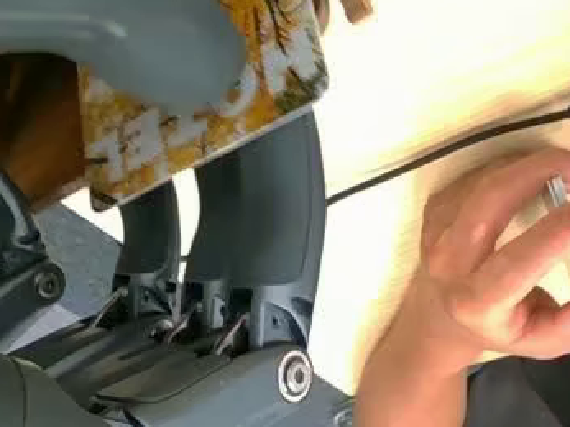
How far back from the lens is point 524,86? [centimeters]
29.8 cm

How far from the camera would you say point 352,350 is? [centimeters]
47.8 cm

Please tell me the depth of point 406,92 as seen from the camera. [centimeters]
29.9 cm

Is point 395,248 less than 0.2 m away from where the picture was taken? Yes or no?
no

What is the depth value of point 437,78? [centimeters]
29.3 cm

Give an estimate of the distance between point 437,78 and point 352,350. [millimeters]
237 mm

